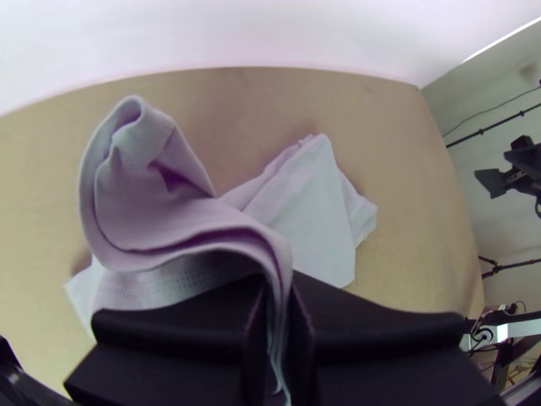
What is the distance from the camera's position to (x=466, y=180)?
53.41 inches

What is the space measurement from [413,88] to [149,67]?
706 mm

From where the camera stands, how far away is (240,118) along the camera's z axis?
1.106ft

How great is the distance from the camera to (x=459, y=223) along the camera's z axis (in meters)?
0.585

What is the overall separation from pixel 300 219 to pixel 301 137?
131 millimetres

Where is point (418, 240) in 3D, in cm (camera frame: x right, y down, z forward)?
(30.0, 7.7, 46.3)

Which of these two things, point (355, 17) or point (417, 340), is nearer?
point (417, 340)

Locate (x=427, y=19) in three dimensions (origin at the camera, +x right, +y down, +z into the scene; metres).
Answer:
(0.318, -0.382, 0.359)

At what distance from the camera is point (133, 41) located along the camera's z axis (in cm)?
23.2

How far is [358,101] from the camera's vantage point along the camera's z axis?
47.1 centimetres

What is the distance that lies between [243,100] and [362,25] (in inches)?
10.29

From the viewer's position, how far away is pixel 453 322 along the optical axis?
37 mm

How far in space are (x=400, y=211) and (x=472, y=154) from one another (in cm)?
131.2

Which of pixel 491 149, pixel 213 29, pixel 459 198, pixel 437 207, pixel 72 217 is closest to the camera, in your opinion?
pixel 72 217

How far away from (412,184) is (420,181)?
42mm

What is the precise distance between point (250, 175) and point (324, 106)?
0.661 feet

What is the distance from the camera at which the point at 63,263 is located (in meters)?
0.200

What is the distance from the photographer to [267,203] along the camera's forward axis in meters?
0.308

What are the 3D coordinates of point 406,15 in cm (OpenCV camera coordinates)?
(25.2, -35.6, 34.1)

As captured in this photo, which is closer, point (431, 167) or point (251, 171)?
point (251, 171)

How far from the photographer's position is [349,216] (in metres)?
0.360

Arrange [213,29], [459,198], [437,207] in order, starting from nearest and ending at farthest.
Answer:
[213,29] < [437,207] < [459,198]

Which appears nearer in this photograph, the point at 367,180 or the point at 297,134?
the point at 297,134
